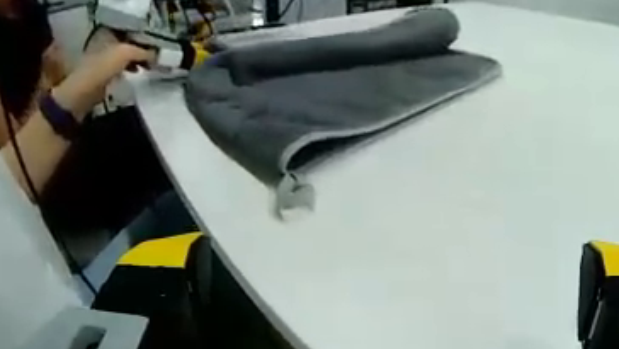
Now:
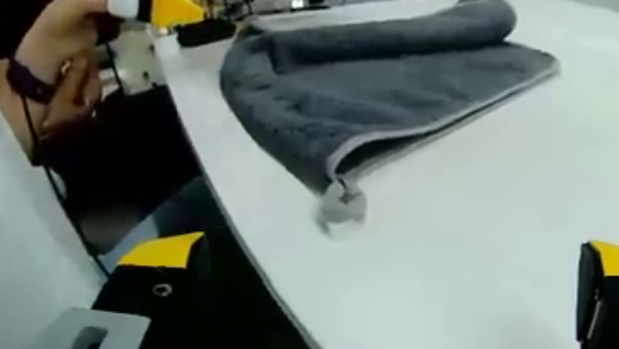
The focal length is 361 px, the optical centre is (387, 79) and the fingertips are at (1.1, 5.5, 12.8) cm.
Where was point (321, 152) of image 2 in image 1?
[274, 151]
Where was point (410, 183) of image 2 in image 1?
[358, 178]
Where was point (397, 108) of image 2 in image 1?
[346, 112]
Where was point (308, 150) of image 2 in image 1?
[263, 151]
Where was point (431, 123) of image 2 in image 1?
[375, 124]
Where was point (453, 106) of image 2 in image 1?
[397, 108]
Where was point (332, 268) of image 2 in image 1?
[291, 256]
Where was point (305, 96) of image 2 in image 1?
[261, 105]
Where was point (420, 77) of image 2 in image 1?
[369, 84]
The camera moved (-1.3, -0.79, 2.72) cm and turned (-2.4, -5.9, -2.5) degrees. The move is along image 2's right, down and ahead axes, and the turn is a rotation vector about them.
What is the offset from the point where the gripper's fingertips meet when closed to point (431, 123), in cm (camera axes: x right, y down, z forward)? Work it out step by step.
Same point in image 1: (375, 124)
Lens distortion: small
Without the rotation = (375, 124) rotated by (2.4, 5.9, 2.5) degrees = (411, 109)
Shift in x = 411 - 431 = -20 px
Pixels from centre = 411 - 387 = 24 px
Depth = (focal length * move right - pixels from centre * move ahead) / shift = (361 * (-1.3) - 24 * 2.72) / (-20) = (-469.3 - 65.28) / (-20) = -534.58 / (-20) = 26.7 cm
Right of the camera = (x - centre x) * depth / focal length = (431 - 387) * 26.7 / 361 = 3.3 cm
Down from the camera = (y - centre y) * depth / focal length = (123 - 79) * 26.7 / 361 = 3.3 cm
From the fingertips = (right, down, depth) - fingertips = (3.3, 3.3, 26.7) - (1.1, 5.5, 12.8) = (2.2, -2.2, 13.9) cm
Is that point where the fingertips would close? no
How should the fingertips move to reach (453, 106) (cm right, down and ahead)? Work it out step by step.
Same point in image 1: (397, 108)
Lens distortion: small
Without the rotation = (397, 108) rotated by (2.4, 5.9, 2.5) degrees = (433, 94)
Shift in x = 433 - 453 = -20 px
Pixels from centre = 433 - 387 = 46 px
Depth = (focal length * move right - pixels from centre * move ahead) / shift = (361 * (-1.3) - 46 * 2.72) / (-20) = (-469.3 - 125.12) / (-20) = -594.42 / (-20) = 29.7 cm
Right of the camera = (x - centre x) * depth / focal length = (453 - 387) * 29.7 / 361 = 5.4 cm
Down from the camera = (y - centre y) * depth / focal length = (106 - 79) * 29.7 / 361 = 2.2 cm
From the fingertips = (right, down, depth) - fingertips = (5.4, 2.2, 29.7) - (1.1, 5.5, 12.8) = (4.3, -3.3, 16.9) cm
Is that point where the fingertips would close? no
